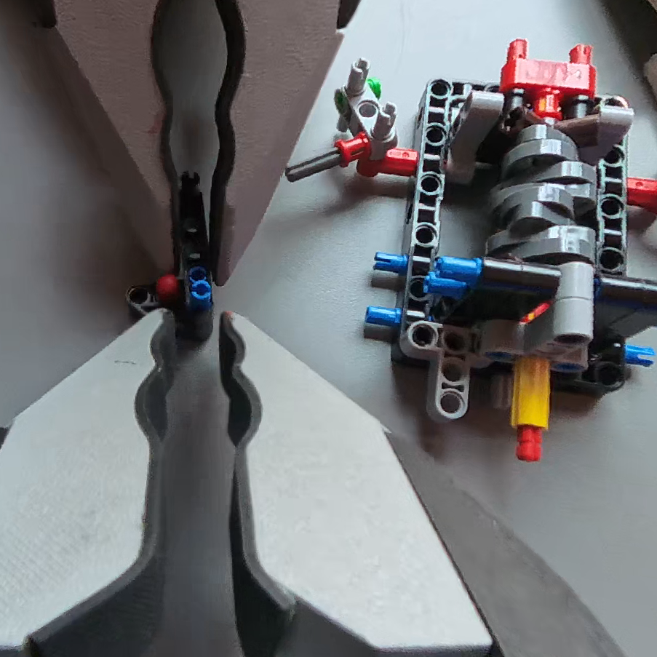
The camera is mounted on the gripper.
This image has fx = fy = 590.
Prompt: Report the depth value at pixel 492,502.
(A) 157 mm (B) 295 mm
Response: (A) 157 mm

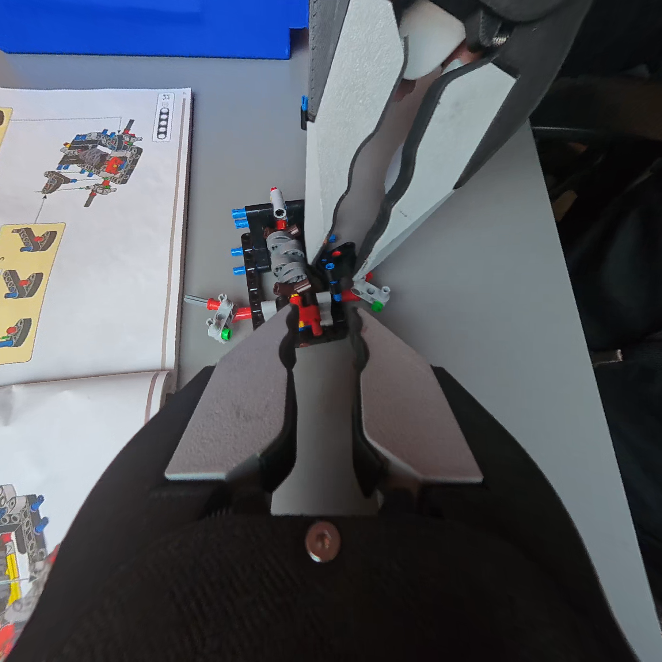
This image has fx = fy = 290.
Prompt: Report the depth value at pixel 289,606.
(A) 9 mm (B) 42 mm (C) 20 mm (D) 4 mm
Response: (B) 42 mm

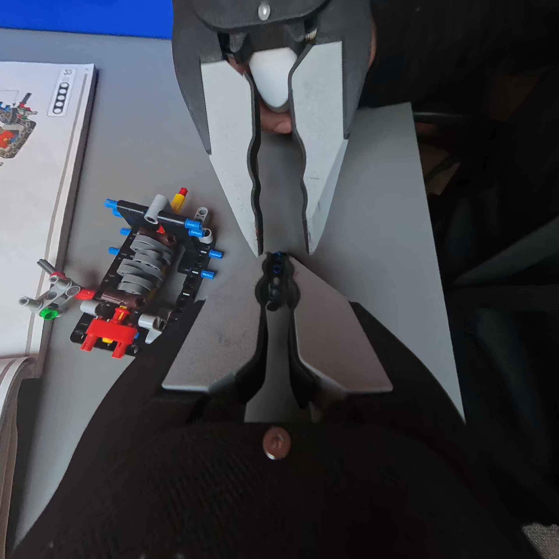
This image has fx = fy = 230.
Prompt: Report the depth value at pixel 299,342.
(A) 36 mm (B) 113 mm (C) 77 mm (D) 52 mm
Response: (C) 77 mm

